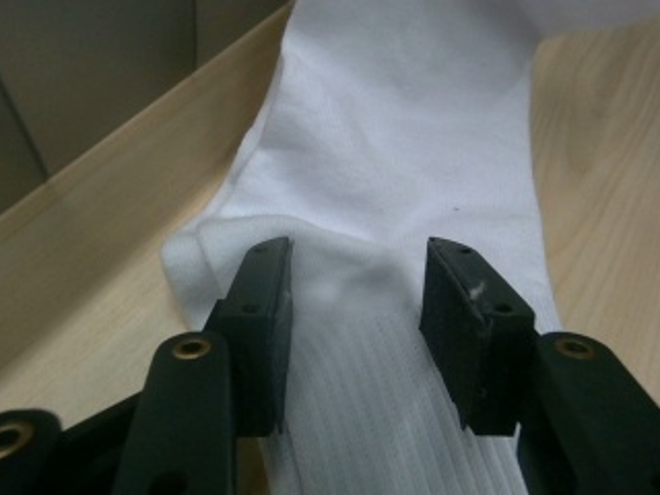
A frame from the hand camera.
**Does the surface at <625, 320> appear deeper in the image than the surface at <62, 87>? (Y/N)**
Y.

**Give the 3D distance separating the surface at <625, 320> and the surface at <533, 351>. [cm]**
8.7

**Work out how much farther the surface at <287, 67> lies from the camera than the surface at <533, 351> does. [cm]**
6.3

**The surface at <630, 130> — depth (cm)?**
18.3

